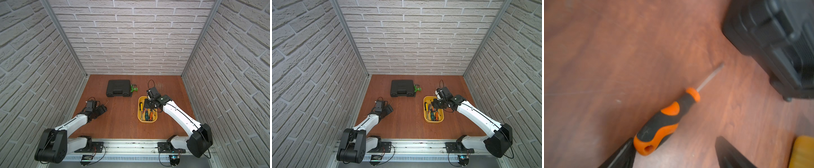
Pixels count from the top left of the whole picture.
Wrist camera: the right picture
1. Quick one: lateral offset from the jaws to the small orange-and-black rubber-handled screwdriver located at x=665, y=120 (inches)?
0.4 in left to line up with the small orange-and-black rubber-handled screwdriver located at x=665, y=120.
